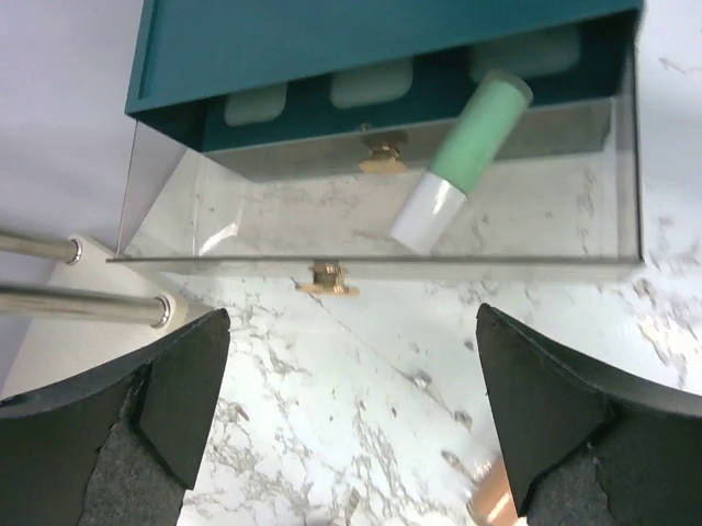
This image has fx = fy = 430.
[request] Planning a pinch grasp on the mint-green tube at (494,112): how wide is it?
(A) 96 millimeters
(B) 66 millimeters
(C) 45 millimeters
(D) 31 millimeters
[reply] D
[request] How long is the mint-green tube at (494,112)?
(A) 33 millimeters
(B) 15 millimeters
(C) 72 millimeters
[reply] C
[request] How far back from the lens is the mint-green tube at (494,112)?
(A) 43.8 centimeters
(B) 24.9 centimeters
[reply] B
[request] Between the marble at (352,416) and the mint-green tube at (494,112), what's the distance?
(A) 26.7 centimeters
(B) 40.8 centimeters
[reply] A
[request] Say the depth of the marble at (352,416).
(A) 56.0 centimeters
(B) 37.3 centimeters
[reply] B
